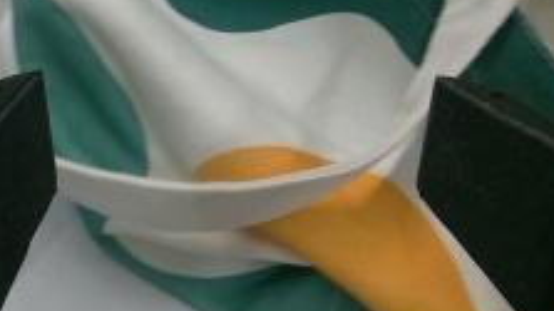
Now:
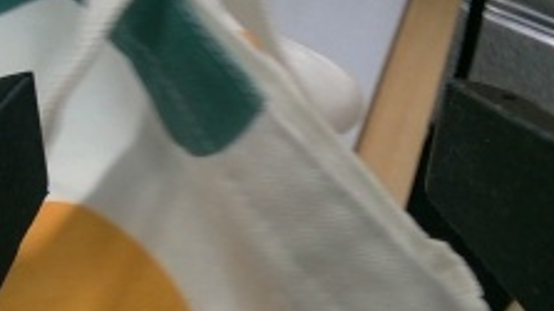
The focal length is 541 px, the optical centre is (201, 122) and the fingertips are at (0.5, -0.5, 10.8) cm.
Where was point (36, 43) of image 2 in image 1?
[329, 48]
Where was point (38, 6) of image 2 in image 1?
[330, 18]
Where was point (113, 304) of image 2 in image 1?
[406, 260]
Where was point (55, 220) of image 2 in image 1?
[370, 186]
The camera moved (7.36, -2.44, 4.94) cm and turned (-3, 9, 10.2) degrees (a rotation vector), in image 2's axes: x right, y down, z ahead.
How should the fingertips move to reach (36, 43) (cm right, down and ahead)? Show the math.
Match in image 1: (329, 48)
Lens distortion: small
Without the rotation = (329, 48) rotated by (3, -9, -10.2) degrees = (226, 7)
Shift in x = 226 - 36 = 190 px
Pixels from centre = 226 - 201 = 25 px
Depth = (focal length * move right - pixels from centre * move ahead) / shift = (541 * 7.36 - 25 * 4.94) / 190 = (3981.76 - 123.5) / 190 = 3858.26 / 190 = 20.3 cm
Right of the camera = (x - centre x) * depth / focal length = (36 - 201) * 20.3 / 541 = -6.2 cm
Down from the camera = (y - centre y) * depth / focal length = (43 - 122) * 20.3 / 541 = -3.0 cm
Offset = (right, down, depth) - fingertips = (-6.2, -3.0, 20.3) - (0.5, -0.5, 10.8) = (-6.7, -2.5, 9.5) cm
Between the fingers? no
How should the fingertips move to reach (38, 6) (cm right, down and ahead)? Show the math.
Match in image 1: (330, 18)
Lens distortion: small
Without the rotation = (330, 18) rotated by (3, -9, -10.2) degrees = (222, -23)
Shift in x = 222 - 38 = 184 px
Pixels from centre = 222 - 201 = 21 px
Depth = (focal length * move right - pixels from centre * move ahead) / shift = (541 * 7.36 - 21 * 4.94) / 184 = (3981.76 - 103.74) / 184 = 3878.02 / 184 = 21.1 cm
Right of the camera = (x - centre x) * depth / focal length = (38 - 201) * 21.1 / 541 = -6.4 cm
Down from the camera = (y - centre y) * depth / focal length = (6 - 122) * 21.1 / 541 = -4.5 cm
Offset = (right, down, depth) - fingertips = (-6.4, -4.5, 21.1) - (0.5, -0.5, 10.8) = (-6.9, -4.0, 10.3) cm
Between the fingers? no
